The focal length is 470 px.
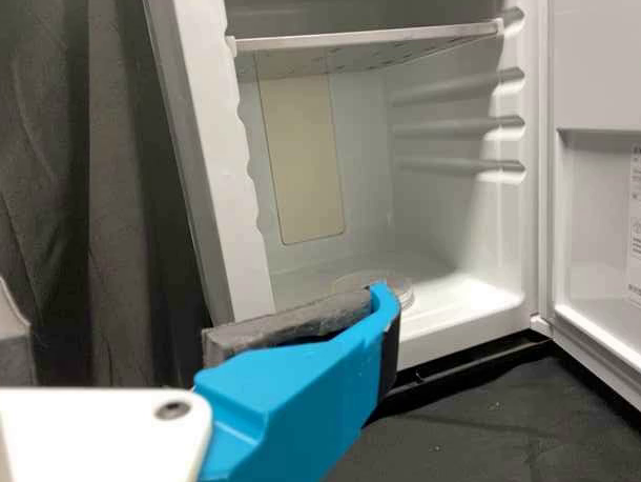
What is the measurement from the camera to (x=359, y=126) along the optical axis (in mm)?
612

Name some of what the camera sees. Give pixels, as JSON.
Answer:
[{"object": "white incubator cabinet", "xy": [503, 247]}, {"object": "round pale disc", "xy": [408, 289]}, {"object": "pale shelf", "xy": [383, 44]}]

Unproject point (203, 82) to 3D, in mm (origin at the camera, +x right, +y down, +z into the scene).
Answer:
(-78, -106, 317)

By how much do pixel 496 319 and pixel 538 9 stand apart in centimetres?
26.4

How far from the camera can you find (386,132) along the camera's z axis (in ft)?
2.039

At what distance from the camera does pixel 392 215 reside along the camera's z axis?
65.3 cm

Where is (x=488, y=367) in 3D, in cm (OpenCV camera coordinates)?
(15.2, 11.5, 43.5)

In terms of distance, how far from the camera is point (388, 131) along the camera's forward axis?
0.621 m

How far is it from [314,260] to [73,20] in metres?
0.519

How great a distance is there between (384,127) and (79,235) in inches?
19.67

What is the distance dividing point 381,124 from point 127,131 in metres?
0.375

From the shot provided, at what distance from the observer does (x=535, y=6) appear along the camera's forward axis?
0.378 meters

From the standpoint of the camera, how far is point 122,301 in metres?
0.747

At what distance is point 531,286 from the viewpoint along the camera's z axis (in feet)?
1.448

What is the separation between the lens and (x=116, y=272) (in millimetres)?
739
